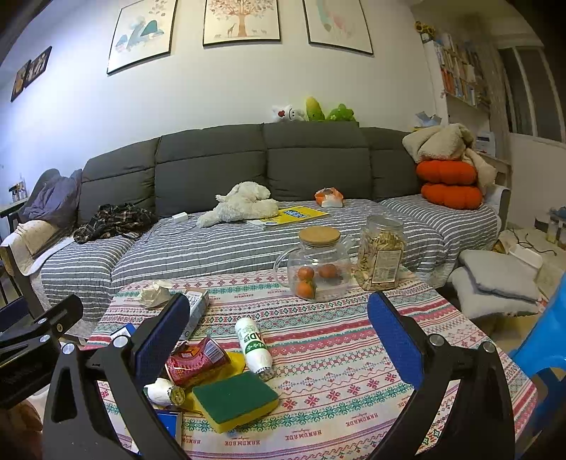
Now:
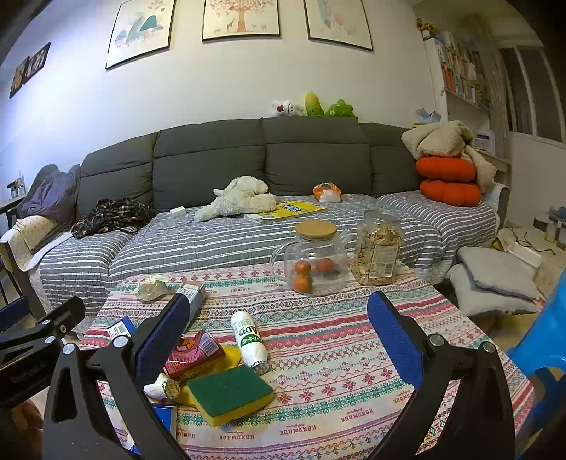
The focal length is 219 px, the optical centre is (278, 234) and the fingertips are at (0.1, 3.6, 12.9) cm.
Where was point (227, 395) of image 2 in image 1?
[232, 401]
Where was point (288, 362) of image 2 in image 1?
[292, 368]
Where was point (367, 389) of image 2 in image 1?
[372, 394]
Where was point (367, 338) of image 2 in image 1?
[371, 343]
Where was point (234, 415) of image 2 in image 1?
[239, 422]
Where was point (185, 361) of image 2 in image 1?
[190, 368]
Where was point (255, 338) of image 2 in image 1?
[260, 345]
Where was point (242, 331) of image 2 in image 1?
[247, 337]
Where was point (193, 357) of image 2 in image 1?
[198, 364]
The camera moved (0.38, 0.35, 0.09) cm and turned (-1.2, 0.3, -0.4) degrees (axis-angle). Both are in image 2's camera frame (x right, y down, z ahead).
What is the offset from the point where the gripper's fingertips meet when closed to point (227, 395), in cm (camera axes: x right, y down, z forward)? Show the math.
Match in image 1: (232, 401)
Lens distortion: too large to triangulate
Estimated depth ≈ 18.4 cm
Right of the camera ≈ -5.5 cm
Down from the camera ≈ 17.3 cm
From the fingertips = (right, down, depth) − fingertips = (-5.5, 17.3, 18.4) − (0.1, 3.6, 12.9) = (-5.6, 13.7, 5.5) cm
Between the fingers? no
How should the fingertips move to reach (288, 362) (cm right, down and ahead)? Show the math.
Match in image 1: (292, 368)
Lens distortion: too large to triangulate
Estimated depth ≈ 27.0 cm
Right of the camera ≈ 1.4 cm
Down from the camera ≈ 18.0 cm
From the fingertips = (right, down, depth) − fingertips = (1.4, 18.0, 27.0) − (0.1, 3.6, 12.9) = (1.3, 14.4, 14.1) cm
Between the fingers? no
